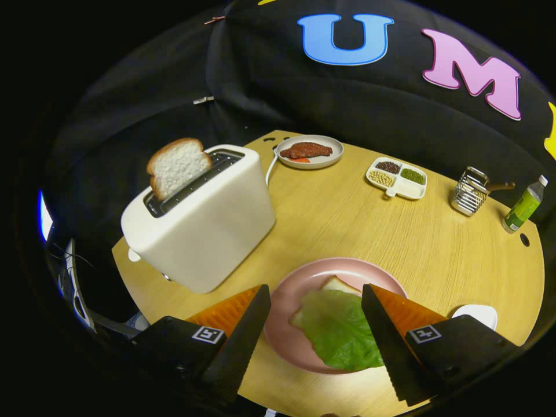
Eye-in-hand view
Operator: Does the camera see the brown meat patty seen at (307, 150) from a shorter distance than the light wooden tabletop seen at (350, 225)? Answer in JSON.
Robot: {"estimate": false}
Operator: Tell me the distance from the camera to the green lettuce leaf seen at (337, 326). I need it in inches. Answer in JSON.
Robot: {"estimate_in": 6.9}
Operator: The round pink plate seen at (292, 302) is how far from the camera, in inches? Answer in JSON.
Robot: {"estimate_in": 9.0}
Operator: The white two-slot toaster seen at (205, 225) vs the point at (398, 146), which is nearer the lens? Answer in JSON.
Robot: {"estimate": "white two-slot toaster seen at (205, 225)"}
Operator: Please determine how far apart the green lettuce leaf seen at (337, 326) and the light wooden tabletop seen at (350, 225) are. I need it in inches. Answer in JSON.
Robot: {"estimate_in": 8.2}
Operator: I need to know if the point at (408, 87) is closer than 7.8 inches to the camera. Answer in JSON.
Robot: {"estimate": false}
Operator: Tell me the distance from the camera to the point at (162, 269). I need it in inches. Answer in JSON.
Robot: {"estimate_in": 7.3}
